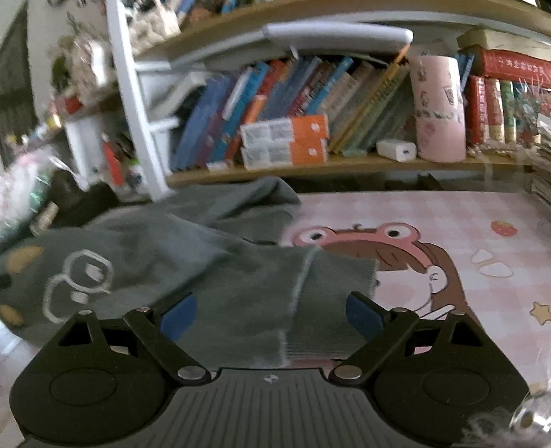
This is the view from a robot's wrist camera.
Which sits closer to the camera, pixel (x=479, y=218) or pixel (x=327, y=131), in this frame? Tell me briefly.

Pixel (x=479, y=218) is closer.

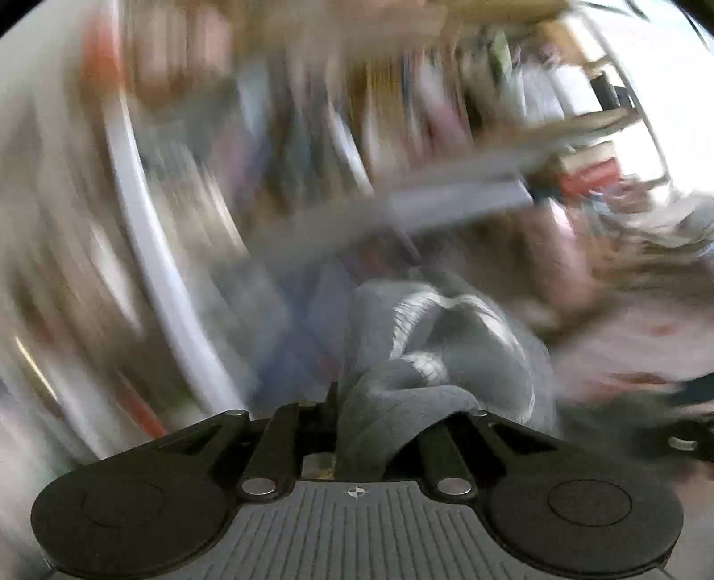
Which sits closer to the camera, pixel (x=504, y=145) or pixel (x=97, y=397), in this frame? Tell me briefly.

Pixel (x=504, y=145) is closer.

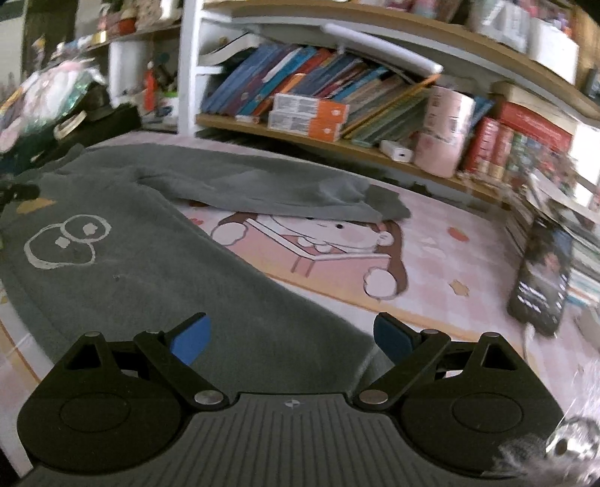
Which sits closer to the camera, pixel (x=311, y=372) or pixel (x=449, y=268), in this frame? Tell me briefly.

Pixel (x=311, y=372) is closer.

